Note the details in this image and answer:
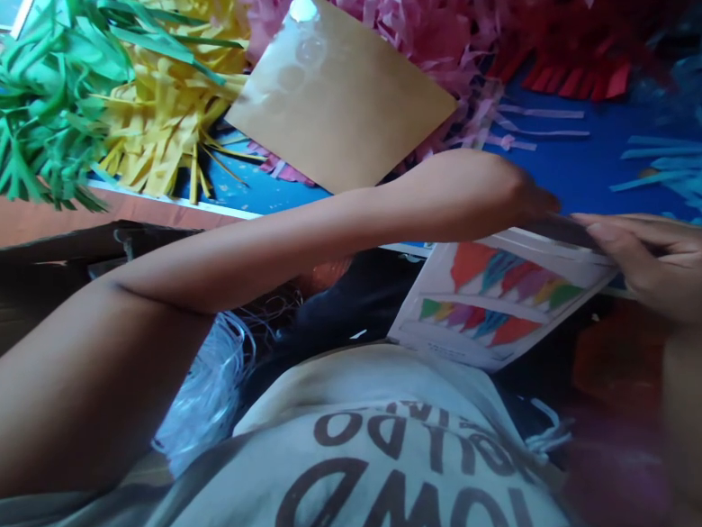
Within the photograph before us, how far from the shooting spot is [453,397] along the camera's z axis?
29.5cm

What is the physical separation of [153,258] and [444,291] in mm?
239

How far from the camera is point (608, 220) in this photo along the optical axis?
0.174 meters

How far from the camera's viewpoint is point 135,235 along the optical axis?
0.470 metres

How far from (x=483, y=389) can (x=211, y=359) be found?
383mm

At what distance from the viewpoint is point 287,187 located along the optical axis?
1.049 feet

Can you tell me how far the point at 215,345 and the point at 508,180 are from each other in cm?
47.7

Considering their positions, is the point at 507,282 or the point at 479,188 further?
the point at 507,282

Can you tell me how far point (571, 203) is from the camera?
0.249 meters

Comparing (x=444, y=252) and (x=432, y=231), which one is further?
(x=444, y=252)

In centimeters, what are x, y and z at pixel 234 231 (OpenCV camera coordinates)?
(-7.8, -3.0, 20.9)

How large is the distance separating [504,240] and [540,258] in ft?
0.107

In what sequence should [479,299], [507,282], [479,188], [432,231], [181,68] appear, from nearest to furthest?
[479,188] < [432,231] < [507,282] < [479,299] < [181,68]

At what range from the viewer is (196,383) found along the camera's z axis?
1.468 feet

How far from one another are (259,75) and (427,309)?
0.359m

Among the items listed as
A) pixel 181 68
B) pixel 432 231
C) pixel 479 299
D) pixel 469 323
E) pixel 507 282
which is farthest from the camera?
pixel 181 68

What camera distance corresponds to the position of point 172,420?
43.1 cm

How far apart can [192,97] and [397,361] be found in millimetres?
454

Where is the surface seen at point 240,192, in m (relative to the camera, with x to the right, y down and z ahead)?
(-0.120, -0.105, 0.333)

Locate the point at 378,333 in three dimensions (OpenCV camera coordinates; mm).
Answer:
(37, 119, 366)

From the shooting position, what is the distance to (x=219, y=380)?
45.8 cm

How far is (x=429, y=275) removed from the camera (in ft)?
0.884
